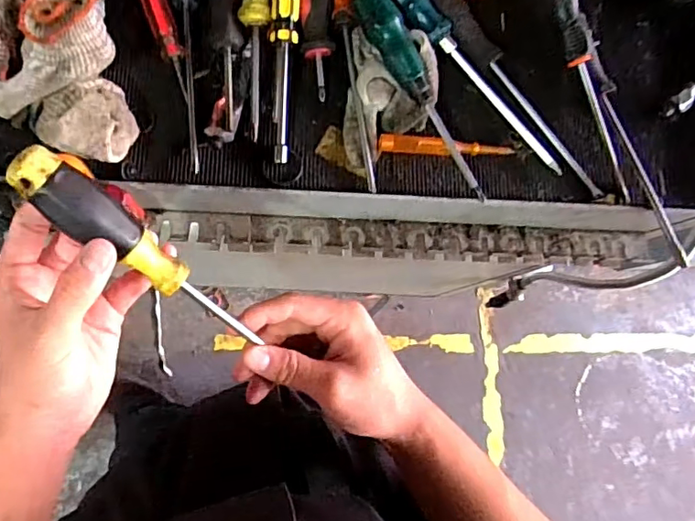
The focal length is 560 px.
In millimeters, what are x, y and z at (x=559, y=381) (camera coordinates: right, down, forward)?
(546, 314, 1522)

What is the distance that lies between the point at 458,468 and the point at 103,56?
0.39 meters

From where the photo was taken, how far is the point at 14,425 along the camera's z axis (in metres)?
0.29

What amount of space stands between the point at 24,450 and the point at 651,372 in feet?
5.29

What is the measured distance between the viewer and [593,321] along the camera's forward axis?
5.070 feet

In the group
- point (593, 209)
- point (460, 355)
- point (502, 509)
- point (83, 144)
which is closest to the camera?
point (502, 509)

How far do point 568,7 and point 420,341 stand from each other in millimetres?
1076

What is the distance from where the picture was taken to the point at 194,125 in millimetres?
446

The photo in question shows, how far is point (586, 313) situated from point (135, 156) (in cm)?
137.5

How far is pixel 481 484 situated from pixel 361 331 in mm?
124

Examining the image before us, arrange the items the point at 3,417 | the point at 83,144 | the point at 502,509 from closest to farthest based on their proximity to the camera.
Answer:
1. the point at 3,417
2. the point at 502,509
3. the point at 83,144

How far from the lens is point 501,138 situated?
488mm

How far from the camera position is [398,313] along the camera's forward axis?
1450 millimetres

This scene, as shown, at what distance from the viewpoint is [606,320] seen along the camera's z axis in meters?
1.55

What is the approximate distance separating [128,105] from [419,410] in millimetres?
332

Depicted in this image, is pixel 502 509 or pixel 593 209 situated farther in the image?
pixel 593 209

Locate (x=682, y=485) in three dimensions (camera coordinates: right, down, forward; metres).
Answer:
(0.847, 0.574, 1.527)

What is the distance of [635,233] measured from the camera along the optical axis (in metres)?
0.56

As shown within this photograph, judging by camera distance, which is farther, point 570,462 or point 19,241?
point 570,462

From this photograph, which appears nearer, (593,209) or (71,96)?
(71,96)

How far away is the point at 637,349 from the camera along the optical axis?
5.133 feet

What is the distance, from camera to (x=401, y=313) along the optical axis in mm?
1452

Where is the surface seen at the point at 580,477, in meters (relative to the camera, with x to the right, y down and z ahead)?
(0.575, 0.540, 1.467)
